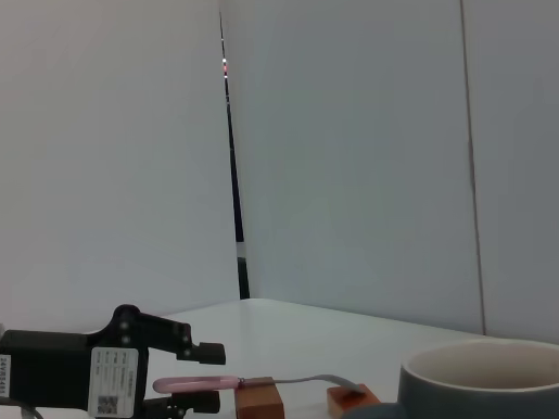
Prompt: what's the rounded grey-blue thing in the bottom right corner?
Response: it looks like a cup or mug with a pale inside.

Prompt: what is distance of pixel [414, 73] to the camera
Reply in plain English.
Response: It's 0.713 meters away.

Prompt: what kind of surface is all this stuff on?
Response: it's on a plain white tabletop.

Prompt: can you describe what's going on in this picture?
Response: a black gripper comes in from the left, next to a utensil with a pink handle and a thin grey end. there are a couple of orange-brown blocks near it and a grey-blue cup close to the camera on the right. everything sits in front of plain pale panels.

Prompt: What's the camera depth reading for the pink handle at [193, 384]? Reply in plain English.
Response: It's 0.475 meters away.

